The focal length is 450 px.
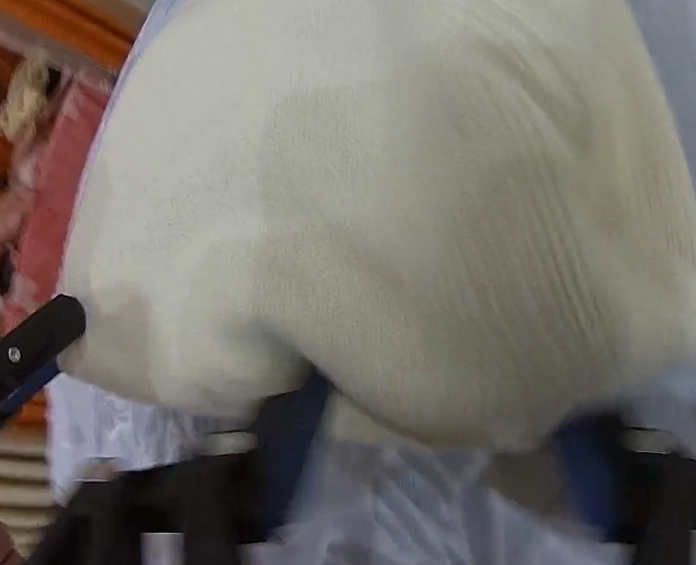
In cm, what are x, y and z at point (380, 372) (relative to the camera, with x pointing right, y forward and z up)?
(0.6, 8.7, -1.8)

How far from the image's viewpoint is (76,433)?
0.343m

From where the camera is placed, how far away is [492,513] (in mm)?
116

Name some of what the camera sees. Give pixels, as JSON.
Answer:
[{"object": "garment", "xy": [404, 163]}]

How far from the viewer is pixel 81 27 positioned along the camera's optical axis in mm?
921

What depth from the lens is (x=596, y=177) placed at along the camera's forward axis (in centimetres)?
7.3

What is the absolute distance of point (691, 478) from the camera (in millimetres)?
57

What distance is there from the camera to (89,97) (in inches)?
44.03

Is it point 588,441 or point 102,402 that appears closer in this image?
point 588,441

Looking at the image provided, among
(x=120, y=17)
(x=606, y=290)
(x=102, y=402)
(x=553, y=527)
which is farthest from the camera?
(x=120, y=17)

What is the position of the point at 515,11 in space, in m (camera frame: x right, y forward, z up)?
(0.034, 0.079, 0.058)

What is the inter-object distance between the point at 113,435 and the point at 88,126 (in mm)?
1193

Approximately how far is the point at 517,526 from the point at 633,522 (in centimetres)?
5.9

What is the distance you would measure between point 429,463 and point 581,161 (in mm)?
101

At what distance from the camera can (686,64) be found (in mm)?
97

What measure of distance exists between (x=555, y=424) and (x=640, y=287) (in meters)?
0.033

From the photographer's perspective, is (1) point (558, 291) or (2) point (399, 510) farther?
(2) point (399, 510)

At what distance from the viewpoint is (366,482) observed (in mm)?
145
